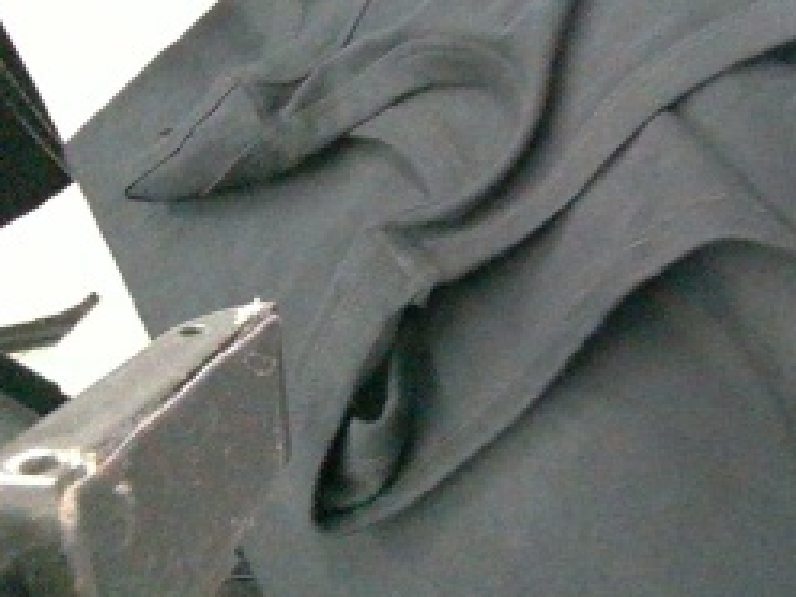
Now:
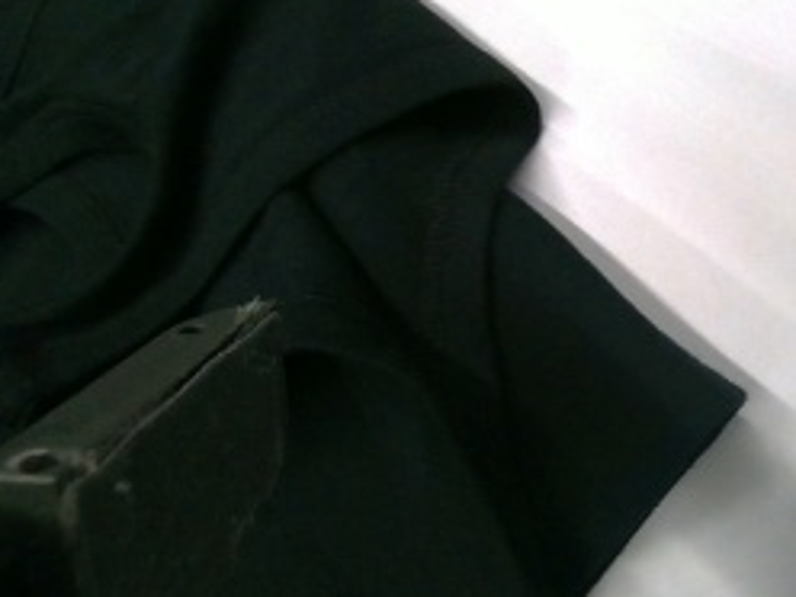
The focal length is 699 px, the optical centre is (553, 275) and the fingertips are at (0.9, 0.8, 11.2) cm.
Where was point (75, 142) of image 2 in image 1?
[421, 77]
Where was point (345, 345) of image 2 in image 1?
[764, 234]
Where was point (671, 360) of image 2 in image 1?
out of view
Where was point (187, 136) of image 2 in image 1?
[556, 65]
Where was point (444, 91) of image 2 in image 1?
out of view
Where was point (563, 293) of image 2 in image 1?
out of view
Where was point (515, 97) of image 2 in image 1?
out of view
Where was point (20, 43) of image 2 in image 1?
out of view
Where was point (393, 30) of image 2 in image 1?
out of view
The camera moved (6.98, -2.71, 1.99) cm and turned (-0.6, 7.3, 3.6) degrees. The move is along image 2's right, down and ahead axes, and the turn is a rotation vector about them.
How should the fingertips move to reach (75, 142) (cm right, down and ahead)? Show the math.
In image 1: (421, 77)
Lens distortion: small
With the camera's turn undone = (421, 77) rotated by (0.6, -7.3, -3.6) degrees = (312, 74)
Parallax in x = 312 - 75 = 237 px
Pixels from centre = 312 - 553 = -241 px
Depth = (focal length * move right - pixels from centre * move ahead) / parallax = (699 * 6.98 - (-241) * 1.99) / 237 = (4879.02 - (-479.59)) / 237 = 5358.61 / 237 = 22.6 cm
Right of the camera = (x - centre x) * depth / focal length = (75 - 553) * 22.6 / 699 = -15.5 cm
Down from the camera = (y - centre y) * depth / focal length = (142 - 275) * 22.6 / 699 = -4.3 cm
From the fingertips = (right, down, depth) - fingertips = (-15.5, -4.3, 22.6) - (0.9, 0.8, 11.2) = (-16.4, -5.1, 11.4) cm
If I closed now, would that point be between the fingertips? no
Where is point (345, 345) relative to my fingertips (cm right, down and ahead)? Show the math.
In image 1: (764, 234)
Lens distortion: small
With the camera's turn undone = (764, 234) rotated by (0.6, -7.3, -3.6) degrees = (667, 218)
Parallax in x = 667 - 345 = 322 px
Pixels from centre = 667 - 553 = 114 px
Depth = (focal length * move right - pixels from centre * move ahead) / parallax = (699 * 6.98 - 114 * 1.99) / 322 = (4879.02 - 226.86) / 322 = 4652.16 / 322 = 14.4 cm
Right of the camera = (x - centre x) * depth / focal length = (345 - 553) * 14.4 / 699 = -4.3 cm
Down from the camera = (y - centre y) * depth / focal length = (345 - 275) * 14.4 / 699 = 1.4 cm
From the fingertips = (right, down, depth) - fingertips = (-4.3, 1.4, 14.4) - (0.9, 0.8, 11.2) = (-5.2, 0.6, 3.2) cm
If I closed now, would that point be between the fingertips? no
